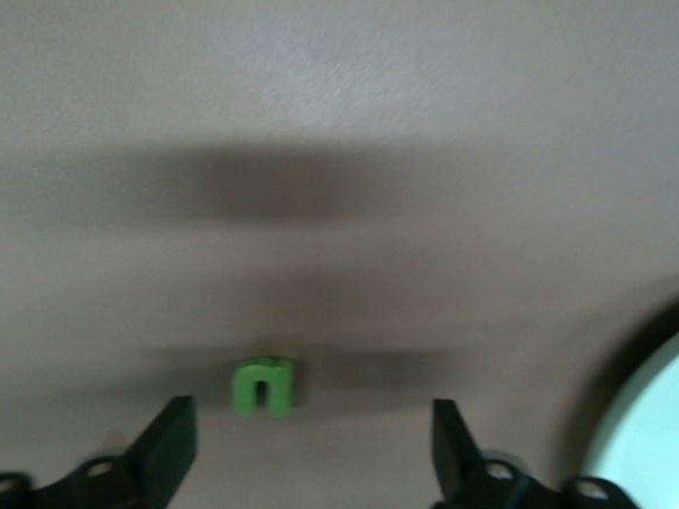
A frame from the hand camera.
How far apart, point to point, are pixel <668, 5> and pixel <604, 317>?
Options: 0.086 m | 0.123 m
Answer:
0.123 m
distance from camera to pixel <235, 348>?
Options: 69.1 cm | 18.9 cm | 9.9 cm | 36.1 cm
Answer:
18.9 cm
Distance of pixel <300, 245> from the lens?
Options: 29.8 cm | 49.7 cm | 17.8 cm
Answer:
17.8 cm
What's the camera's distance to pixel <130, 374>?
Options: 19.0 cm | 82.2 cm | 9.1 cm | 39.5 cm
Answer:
19.0 cm
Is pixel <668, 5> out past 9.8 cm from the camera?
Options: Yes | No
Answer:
Yes
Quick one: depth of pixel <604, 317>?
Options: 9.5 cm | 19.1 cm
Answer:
19.1 cm
